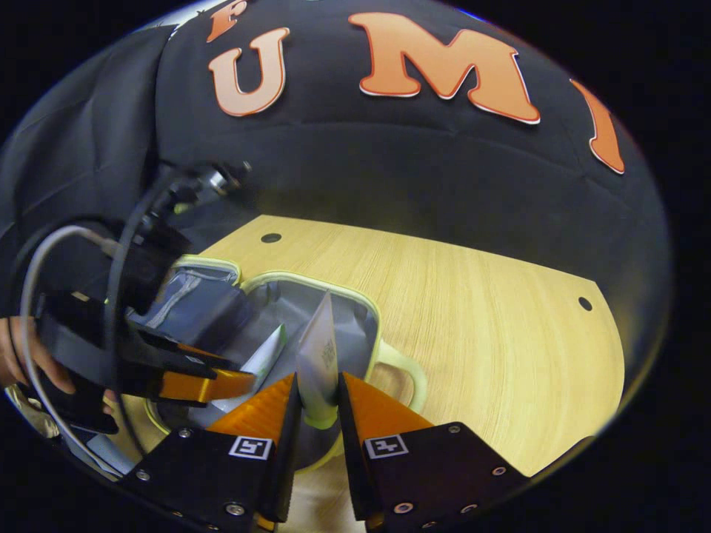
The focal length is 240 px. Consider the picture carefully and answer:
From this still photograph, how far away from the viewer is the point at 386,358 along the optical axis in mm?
261

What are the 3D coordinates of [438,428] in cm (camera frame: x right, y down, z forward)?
(3.7, 7.1, 6.9)

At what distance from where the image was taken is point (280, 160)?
51.3 cm

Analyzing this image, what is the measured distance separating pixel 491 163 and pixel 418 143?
154 mm

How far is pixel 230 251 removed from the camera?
53.4 cm

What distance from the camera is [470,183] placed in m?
0.423

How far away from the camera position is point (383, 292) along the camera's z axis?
1.402ft

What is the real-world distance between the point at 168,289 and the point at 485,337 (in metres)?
0.566

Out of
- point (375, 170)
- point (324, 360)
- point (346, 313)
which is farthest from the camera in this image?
point (375, 170)

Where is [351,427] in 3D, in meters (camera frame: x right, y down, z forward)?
(0.002, 0.078, 0.081)

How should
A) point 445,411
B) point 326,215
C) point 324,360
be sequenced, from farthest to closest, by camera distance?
point 326,215 → point 445,411 → point 324,360

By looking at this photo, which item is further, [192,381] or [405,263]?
[405,263]

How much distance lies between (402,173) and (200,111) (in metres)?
0.621

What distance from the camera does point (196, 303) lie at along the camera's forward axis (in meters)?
0.311

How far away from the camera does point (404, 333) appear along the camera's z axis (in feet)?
1.139

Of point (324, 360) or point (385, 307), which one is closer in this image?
point (324, 360)

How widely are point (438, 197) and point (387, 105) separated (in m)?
0.241

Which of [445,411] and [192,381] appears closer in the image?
[192,381]

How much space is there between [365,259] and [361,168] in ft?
0.743

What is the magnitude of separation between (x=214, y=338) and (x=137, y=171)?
75.8 centimetres

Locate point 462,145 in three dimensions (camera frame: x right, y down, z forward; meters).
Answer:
(0.217, -0.261, 0.369)

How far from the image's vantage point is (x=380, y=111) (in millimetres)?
368

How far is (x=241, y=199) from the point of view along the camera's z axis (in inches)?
25.03
